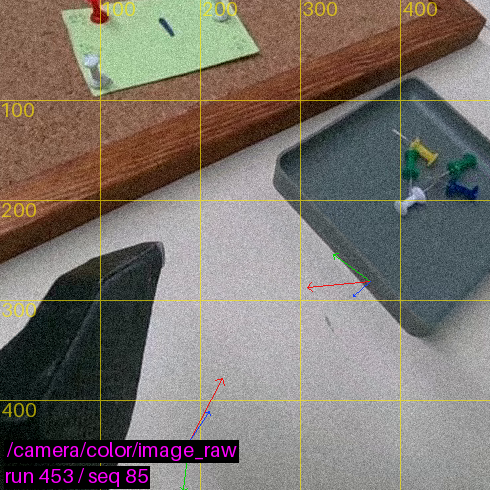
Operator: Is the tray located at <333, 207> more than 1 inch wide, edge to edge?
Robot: Yes
